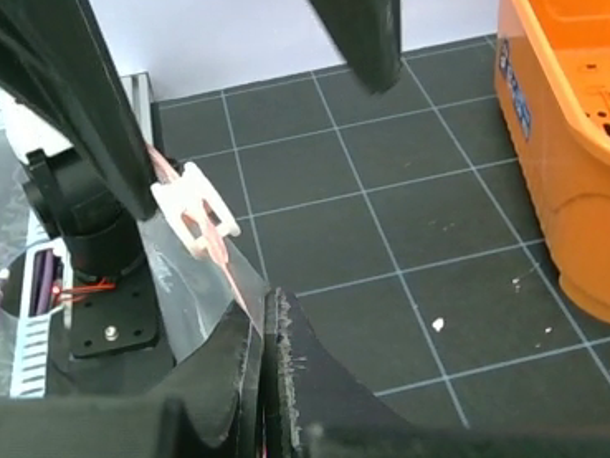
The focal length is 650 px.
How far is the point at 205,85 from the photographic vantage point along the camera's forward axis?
79.7 centimetres

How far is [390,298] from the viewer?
1.724 feet

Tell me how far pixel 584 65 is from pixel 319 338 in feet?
1.376

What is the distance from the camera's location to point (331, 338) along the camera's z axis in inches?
19.84

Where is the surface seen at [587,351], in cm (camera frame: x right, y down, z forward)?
(20.5, 8.9, 47.7)

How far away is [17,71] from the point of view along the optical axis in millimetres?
149

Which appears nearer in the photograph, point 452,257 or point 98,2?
point 452,257

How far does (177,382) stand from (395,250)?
1.579 feet

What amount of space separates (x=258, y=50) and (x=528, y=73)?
1.223ft

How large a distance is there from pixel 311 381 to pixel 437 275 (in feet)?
1.509

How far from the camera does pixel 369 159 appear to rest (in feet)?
2.129

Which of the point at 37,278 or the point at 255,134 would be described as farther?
the point at 255,134

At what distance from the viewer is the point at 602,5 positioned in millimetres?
667

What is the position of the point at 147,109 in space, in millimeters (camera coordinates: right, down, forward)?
(-178, -135, 726)

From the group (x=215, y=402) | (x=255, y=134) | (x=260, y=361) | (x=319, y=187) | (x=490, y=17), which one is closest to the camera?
(x=215, y=402)

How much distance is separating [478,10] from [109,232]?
557mm

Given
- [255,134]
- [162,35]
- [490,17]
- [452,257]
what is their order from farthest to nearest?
[490,17] > [162,35] > [255,134] > [452,257]

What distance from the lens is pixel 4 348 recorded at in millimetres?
518

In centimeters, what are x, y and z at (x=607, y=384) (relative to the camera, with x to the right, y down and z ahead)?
(21.1, 10.8, 45.8)

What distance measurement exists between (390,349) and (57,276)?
0.984 feet

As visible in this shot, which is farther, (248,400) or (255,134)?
(255,134)

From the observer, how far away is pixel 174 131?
710 millimetres

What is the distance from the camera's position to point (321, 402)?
83 mm
